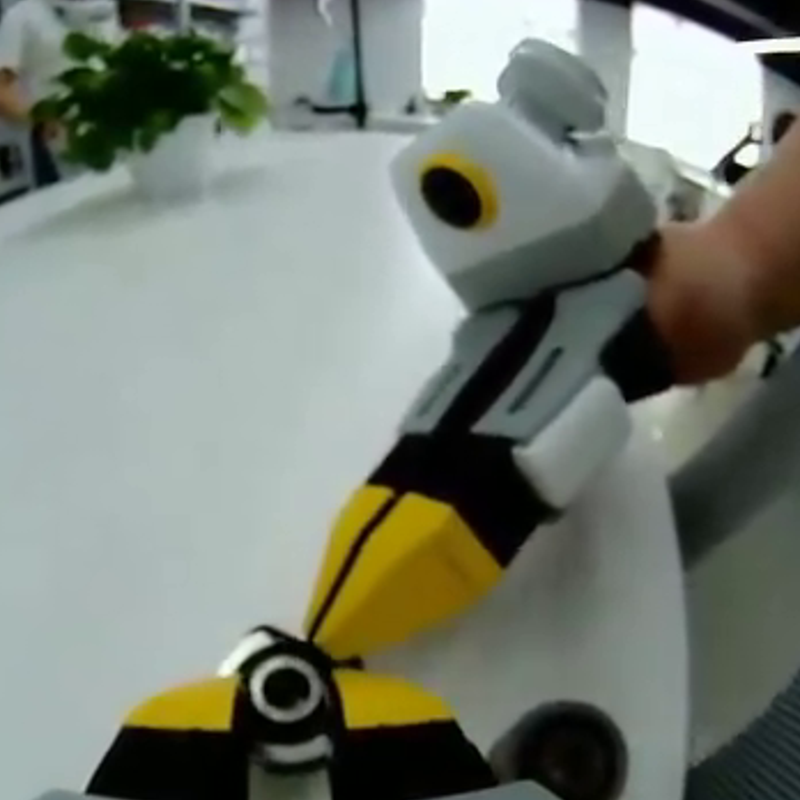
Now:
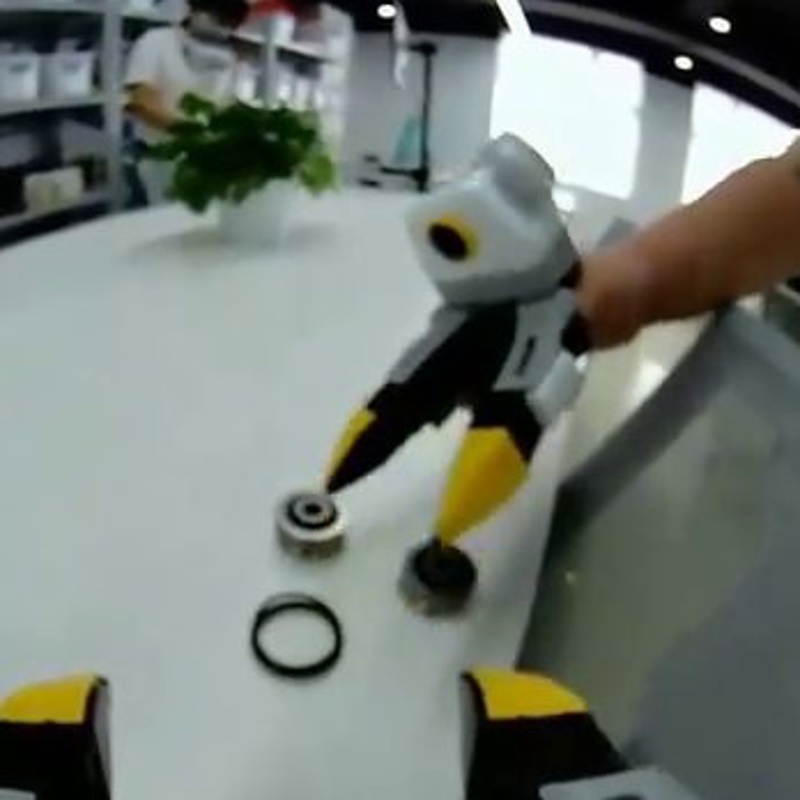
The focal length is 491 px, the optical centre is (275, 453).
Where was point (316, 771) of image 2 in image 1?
out of view
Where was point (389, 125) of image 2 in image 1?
[319, 63]
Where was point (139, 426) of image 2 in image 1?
out of view
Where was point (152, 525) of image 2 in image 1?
[12, 710]
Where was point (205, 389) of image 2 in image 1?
[95, 413]
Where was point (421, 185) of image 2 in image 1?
[360, 122]
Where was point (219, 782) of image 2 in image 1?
out of view
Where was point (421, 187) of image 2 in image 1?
[361, 124]
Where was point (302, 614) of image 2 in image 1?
out of view
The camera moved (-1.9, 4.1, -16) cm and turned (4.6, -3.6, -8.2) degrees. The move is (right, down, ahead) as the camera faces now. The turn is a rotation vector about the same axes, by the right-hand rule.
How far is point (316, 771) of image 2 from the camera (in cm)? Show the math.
In image 1: out of view, so can't triangulate
Estimated depth ≈ 17.6 cm
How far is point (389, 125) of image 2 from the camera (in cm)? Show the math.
In image 1: (319, 63)
Lens distortion: too large to triangulate
Estimated depth ≈ 393.0 cm
